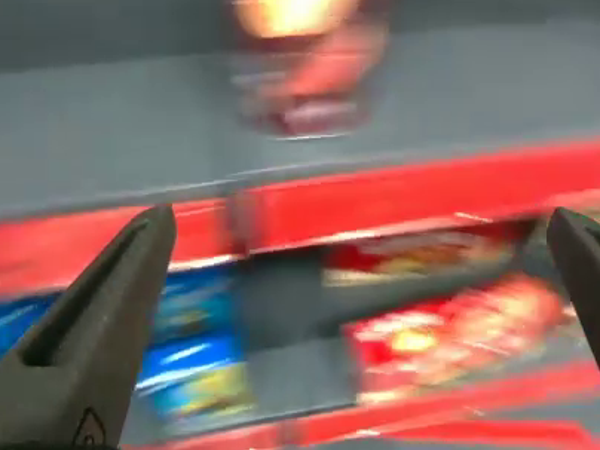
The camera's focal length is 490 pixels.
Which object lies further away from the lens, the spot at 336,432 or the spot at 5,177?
spot at 336,432

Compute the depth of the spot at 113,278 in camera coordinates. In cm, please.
9.7

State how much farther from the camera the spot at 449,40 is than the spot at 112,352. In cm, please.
25.5

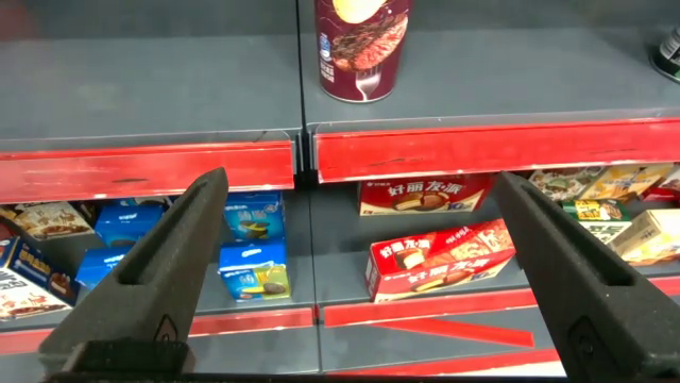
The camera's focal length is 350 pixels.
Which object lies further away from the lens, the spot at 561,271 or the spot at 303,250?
spot at 303,250

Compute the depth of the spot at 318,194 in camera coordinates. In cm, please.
64.1

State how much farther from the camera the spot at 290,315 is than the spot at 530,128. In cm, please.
25.8

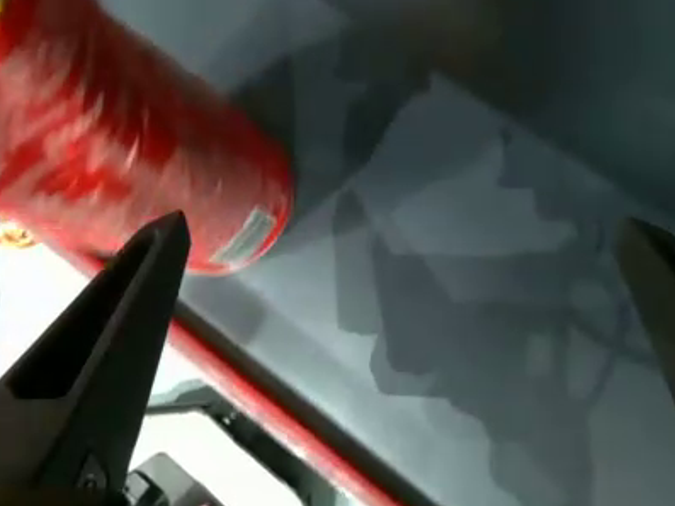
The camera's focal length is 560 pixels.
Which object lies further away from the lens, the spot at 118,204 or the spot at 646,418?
spot at 646,418

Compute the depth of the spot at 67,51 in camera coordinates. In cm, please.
11.4

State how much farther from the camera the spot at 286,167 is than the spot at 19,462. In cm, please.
17.3

